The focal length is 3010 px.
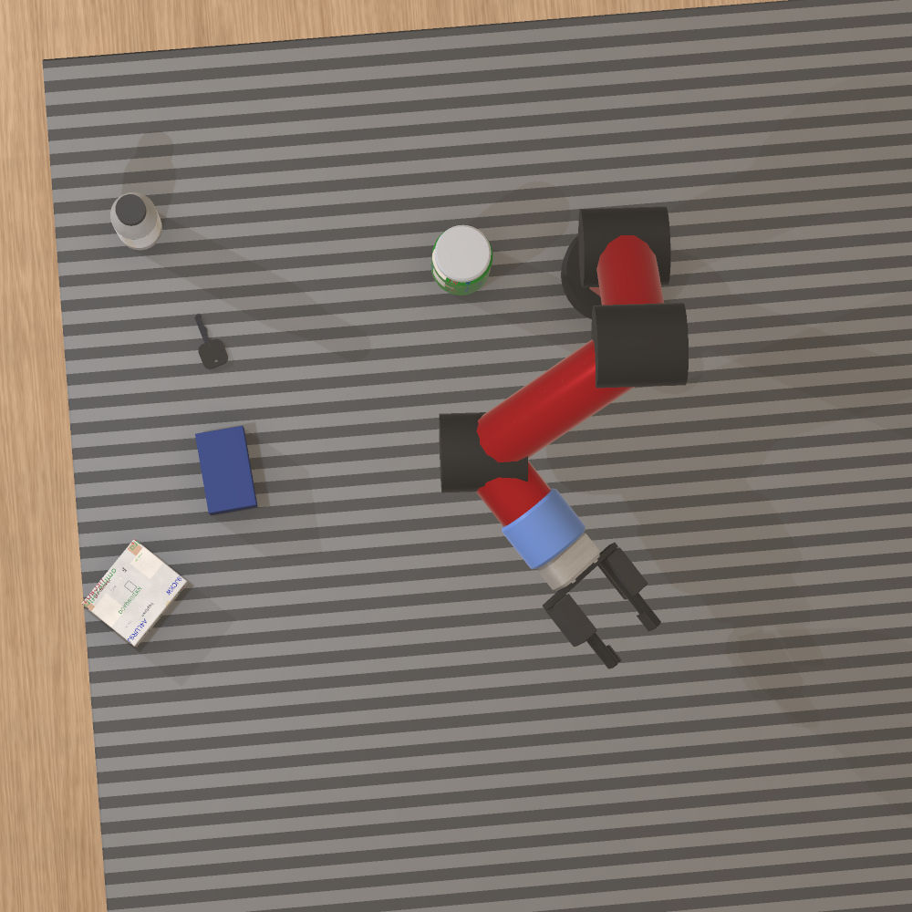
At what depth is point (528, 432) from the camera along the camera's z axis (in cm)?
286.8

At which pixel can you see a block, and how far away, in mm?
(226, 471), 3063 mm

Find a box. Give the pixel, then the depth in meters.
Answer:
(135, 593), 3.059 meters

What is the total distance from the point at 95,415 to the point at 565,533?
52.7 cm

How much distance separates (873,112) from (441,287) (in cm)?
49.0

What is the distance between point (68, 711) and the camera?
12.305 feet

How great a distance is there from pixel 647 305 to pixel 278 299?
489 mm

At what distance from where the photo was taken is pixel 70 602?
3.76m

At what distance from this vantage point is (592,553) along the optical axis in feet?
9.65

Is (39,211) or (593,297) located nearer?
(593,297)

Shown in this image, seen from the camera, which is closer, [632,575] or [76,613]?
[632,575]

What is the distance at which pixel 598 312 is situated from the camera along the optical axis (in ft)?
9.12

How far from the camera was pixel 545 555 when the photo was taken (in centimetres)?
291.5

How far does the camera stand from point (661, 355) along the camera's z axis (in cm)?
276.6

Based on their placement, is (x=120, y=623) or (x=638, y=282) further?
(x=120, y=623)

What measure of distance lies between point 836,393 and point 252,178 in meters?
0.65

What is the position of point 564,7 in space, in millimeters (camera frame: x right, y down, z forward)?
(139, -573, 3842)

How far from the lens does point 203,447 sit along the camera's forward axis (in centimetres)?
306.5

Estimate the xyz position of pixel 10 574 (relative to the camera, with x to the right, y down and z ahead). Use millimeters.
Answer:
(-557, 148, 3763)
